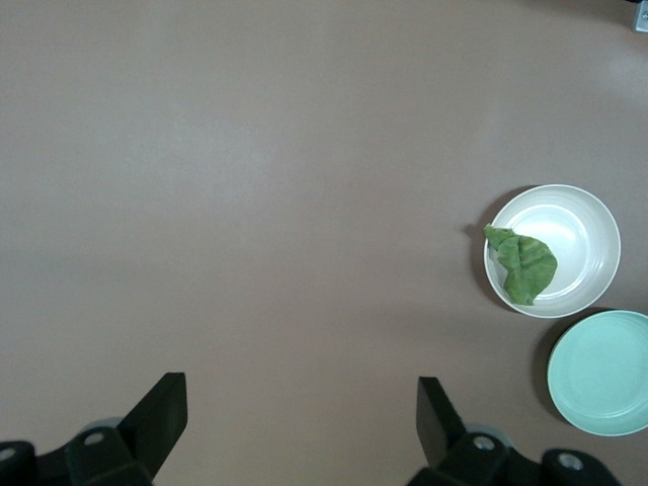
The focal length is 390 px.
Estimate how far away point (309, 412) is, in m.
0.63
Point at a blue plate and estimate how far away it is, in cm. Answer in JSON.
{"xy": [597, 374], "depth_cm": 60.5}
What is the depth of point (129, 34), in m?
0.58
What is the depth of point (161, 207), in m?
0.60
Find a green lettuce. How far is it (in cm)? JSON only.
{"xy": [530, 262], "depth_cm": 57.6}
